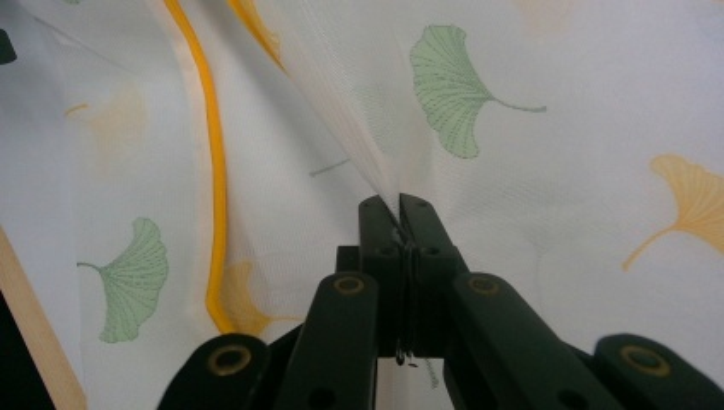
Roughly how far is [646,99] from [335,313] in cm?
17.6

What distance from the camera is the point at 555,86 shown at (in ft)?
0.552

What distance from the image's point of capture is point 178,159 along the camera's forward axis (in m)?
0.182

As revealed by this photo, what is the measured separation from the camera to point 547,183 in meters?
0.161

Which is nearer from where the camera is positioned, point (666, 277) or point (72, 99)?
point (666, 277)

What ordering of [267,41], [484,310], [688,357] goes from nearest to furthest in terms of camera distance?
[484,310] → [688,357] → [267,41]

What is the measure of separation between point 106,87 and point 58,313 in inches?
4.58

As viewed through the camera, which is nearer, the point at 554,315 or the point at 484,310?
the point at 484,310

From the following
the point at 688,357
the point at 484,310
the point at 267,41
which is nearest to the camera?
the point at 484,310

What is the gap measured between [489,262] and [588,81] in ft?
0.310

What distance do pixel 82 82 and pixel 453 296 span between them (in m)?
0.226

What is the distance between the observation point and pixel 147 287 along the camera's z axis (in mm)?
170

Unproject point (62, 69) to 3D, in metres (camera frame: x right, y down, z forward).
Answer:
(-0.164, -0.074, 0.202)

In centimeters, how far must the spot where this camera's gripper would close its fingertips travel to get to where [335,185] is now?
6.4

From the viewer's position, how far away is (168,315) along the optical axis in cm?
16.6

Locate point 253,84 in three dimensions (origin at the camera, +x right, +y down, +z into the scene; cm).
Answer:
(-5.4, -6.0, 18.5)

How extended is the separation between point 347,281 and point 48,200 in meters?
0.193

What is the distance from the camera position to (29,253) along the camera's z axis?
18.4 centimetres

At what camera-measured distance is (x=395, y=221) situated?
0.338 feet

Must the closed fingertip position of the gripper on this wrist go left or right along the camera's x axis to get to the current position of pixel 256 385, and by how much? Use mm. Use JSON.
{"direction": "left", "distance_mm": 23}

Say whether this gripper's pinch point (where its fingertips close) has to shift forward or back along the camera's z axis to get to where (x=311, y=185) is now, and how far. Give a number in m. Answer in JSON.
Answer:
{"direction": "forward", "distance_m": 0.059}

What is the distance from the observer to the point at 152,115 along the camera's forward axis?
0.190 m

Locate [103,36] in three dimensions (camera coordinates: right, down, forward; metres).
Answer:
(-0.142, -0.092, 0.202)

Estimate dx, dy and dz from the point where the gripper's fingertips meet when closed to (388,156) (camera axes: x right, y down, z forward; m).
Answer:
(0.004, -0.029, 0.058)

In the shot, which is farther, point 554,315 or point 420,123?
point 420,123

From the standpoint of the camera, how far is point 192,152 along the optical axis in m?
0.182

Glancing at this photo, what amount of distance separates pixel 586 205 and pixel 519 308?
11.6 centimetres
